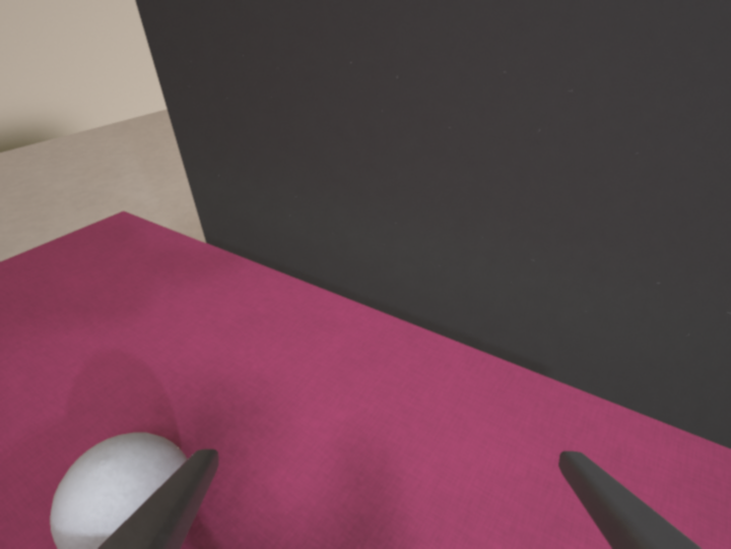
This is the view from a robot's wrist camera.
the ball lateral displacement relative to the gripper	12.9 cm to the left.
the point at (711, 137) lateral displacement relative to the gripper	24.3 cm to the right.
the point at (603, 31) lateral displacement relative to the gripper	16.9 cm to the right.
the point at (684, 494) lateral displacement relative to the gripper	18.8 cm to the right.
